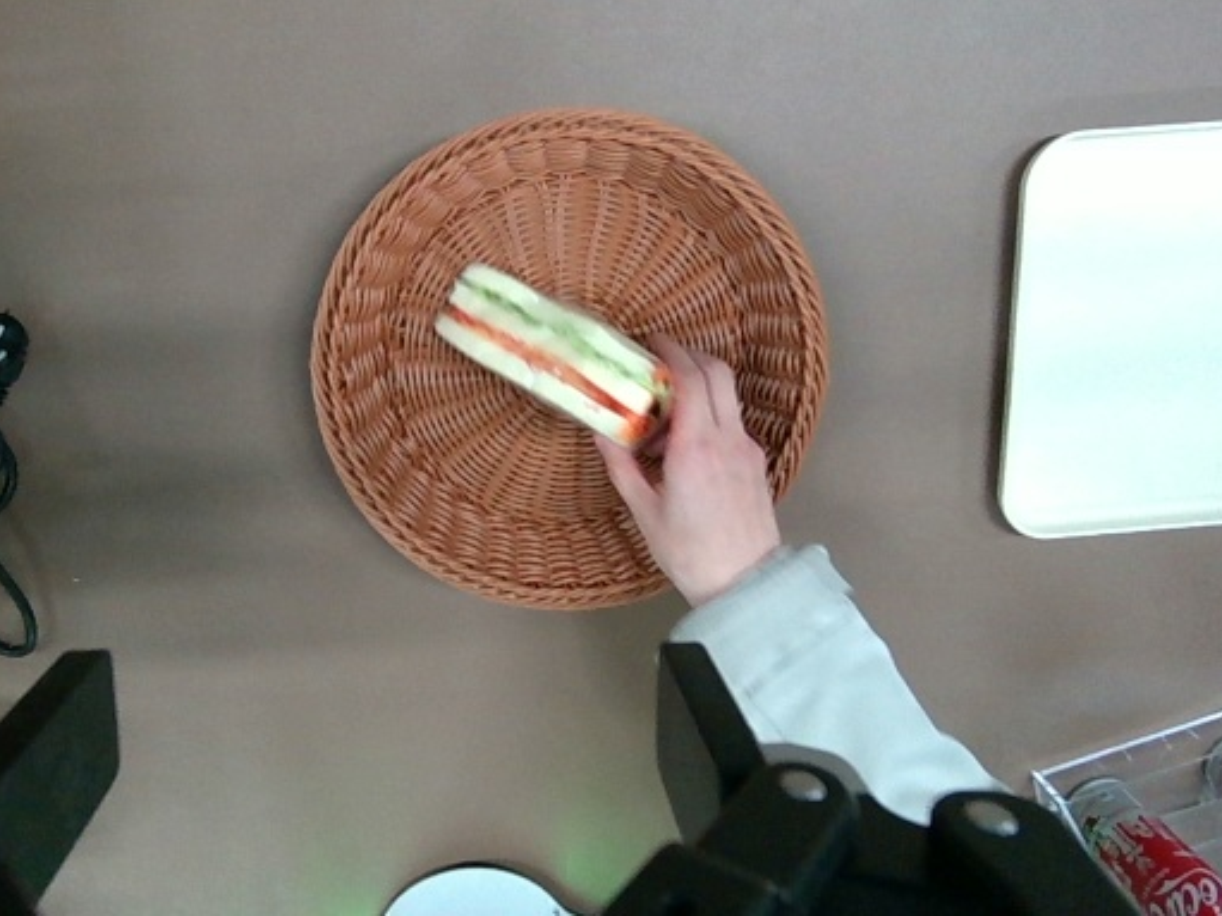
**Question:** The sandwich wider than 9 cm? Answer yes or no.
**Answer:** No

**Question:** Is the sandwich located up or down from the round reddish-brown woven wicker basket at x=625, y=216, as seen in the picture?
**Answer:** Down

